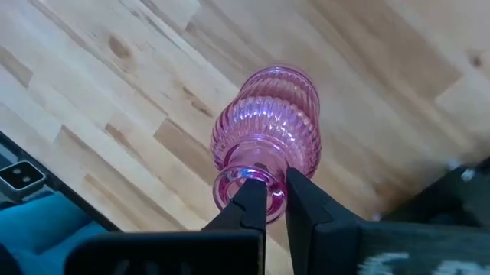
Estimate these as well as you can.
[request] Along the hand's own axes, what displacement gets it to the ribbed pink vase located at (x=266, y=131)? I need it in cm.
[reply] left 0.3, up 1.7 and forward 1.8
